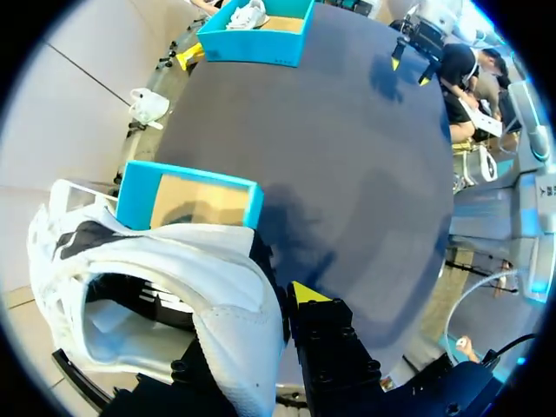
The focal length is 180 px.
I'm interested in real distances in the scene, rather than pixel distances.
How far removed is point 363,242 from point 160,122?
1.687 meters

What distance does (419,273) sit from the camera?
16.71 inches

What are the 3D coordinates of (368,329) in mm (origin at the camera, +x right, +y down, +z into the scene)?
(280, 357, 423)

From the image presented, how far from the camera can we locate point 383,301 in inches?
16.69

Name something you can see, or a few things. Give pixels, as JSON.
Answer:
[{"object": "white shoe", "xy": [174, 269]}]

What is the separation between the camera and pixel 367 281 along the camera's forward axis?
0.425 m

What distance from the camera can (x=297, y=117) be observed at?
430mm

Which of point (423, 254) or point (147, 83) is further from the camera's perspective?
point (147, 83)

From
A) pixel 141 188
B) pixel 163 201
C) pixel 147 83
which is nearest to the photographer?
pixel 141 188

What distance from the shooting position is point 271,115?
43.0 centimetres

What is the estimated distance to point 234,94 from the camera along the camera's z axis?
0.431 meters

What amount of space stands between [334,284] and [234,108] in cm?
53.3

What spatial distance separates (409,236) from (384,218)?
11.2 centimetres

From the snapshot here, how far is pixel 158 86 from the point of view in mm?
1218

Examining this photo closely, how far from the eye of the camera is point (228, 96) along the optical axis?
43.1 cm

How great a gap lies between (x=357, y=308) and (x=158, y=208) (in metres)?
0.608

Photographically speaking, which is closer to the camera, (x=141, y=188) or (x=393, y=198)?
(x=141, y=188)

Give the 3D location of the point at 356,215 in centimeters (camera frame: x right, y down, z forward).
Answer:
(19.8, 0.7, 42.7)
